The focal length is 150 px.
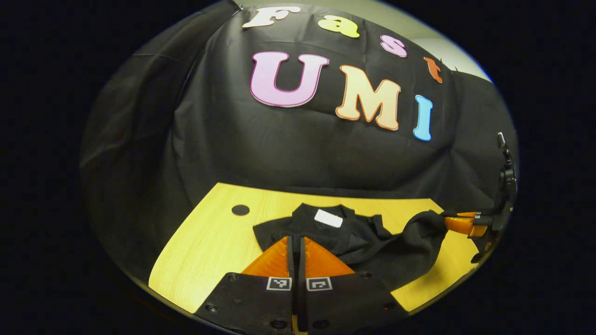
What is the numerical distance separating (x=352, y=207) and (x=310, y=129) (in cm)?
36.4

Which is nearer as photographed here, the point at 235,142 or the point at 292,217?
the point at 292,217

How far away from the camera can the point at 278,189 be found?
62.1 centimetres

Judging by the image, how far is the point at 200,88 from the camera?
46.6 cm

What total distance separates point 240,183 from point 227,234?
0.37m

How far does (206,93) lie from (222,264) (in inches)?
27.42

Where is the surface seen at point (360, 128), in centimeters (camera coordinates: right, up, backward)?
(26.4, 19.3, -55.9)

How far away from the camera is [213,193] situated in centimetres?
39.9

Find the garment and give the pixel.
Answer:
(354, 237)

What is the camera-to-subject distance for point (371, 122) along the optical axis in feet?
1.81

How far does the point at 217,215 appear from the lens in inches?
12.45

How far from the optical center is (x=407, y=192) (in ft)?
2.14

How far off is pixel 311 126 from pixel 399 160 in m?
0.48

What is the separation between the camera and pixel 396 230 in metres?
0.36

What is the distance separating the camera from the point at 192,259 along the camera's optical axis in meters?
0.17

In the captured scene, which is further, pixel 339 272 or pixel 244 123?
pixel 244 123

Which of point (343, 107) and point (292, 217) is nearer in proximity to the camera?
point (292, 217)

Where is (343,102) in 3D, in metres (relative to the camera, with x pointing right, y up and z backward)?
(0.185, 0.304, -0.517)
